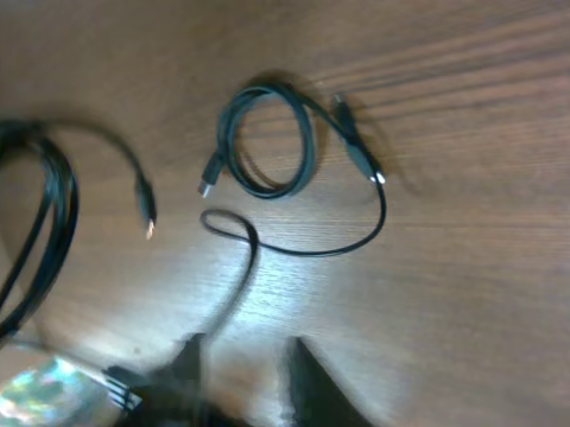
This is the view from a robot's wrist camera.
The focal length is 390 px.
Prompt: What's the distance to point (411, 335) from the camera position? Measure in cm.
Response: The camera sees point (411, 335) at a depth of 28.1 cm.

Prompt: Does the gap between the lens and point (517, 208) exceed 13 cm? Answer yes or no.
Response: yes

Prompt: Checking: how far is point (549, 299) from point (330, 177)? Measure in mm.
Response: Point (549, 299) and point (330, 177) sit about 145 mm from each other.

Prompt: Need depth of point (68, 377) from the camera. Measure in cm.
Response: Point (68, 377) sits 235.7 cm from the camera.

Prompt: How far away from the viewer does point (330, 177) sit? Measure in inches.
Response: From the viewpoint of this photo, point (330, 177) is 10.9 in away.

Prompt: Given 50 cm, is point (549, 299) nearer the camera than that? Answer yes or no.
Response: yes

